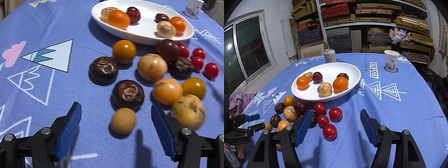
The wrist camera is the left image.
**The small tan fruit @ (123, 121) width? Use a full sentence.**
The small tan fruit @ (123, 121) is roughly 2.6 centimeters across.

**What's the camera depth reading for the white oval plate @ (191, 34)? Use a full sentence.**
From the viewpoint of this photo, the white oval plate @ (191, 34) is 25.1 centimeters away.

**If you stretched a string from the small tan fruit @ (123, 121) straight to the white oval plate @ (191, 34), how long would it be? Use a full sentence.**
The Euclidean distance from the small tan fruit @ (123, 121) to the white oval plate @ (191, 34) measures 23.8 centimeters.

